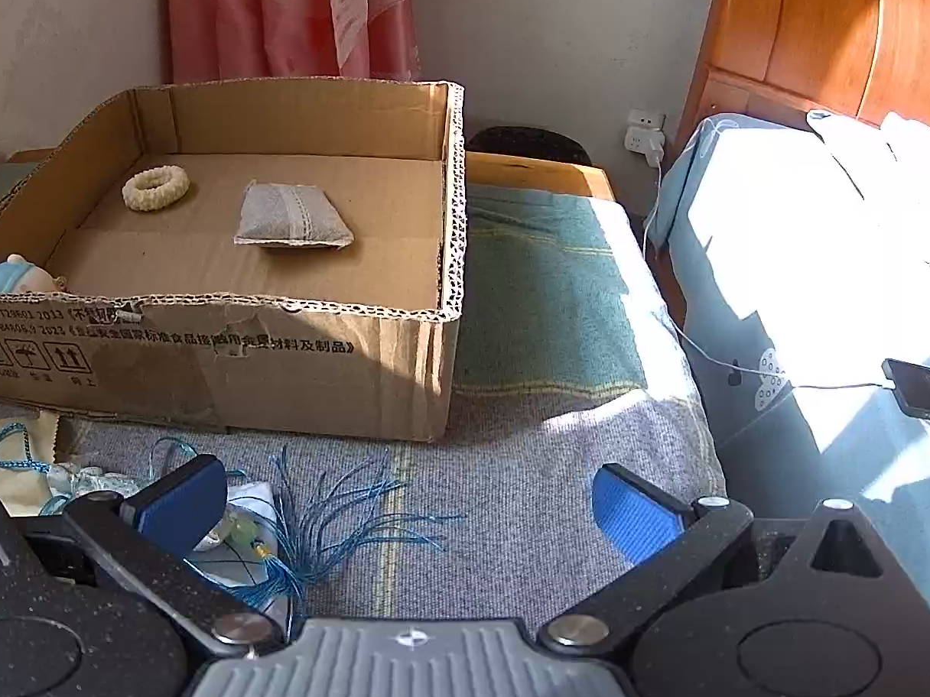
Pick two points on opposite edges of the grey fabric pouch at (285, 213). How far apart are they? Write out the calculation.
Real size ≈ 5.4 cm
Edge pixels: (242, 212), (340, 216)
Apparent size = √((340 − 242)² + (216 − 212)²) = 98 px
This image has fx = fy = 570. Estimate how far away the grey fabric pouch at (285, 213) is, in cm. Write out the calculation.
Depth = focal length × real size ÷ apparent size = 570 × 5.4 ÷ 98 = 31.4 cm
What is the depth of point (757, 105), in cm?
87.5
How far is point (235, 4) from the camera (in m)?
0.669
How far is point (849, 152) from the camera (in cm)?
75.6
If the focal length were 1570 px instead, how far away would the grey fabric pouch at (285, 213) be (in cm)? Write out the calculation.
Depth = focal length × real size ÷ apparent size = 1570 × 5.4 ÷ 98 = 86.5 cm
